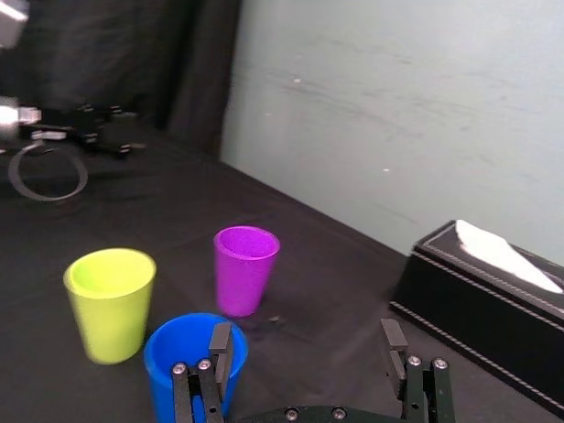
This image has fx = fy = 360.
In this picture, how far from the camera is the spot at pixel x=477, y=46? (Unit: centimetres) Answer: 66.7 cm
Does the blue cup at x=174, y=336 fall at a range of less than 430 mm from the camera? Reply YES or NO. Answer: YES
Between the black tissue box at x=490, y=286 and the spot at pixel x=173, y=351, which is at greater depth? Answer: the black tissue box at x=490, y=286
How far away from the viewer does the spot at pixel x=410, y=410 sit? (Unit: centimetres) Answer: 13.6 cm
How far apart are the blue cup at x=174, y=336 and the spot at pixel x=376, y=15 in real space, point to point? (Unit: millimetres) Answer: 789 mm
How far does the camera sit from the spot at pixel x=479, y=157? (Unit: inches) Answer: 27.6 in
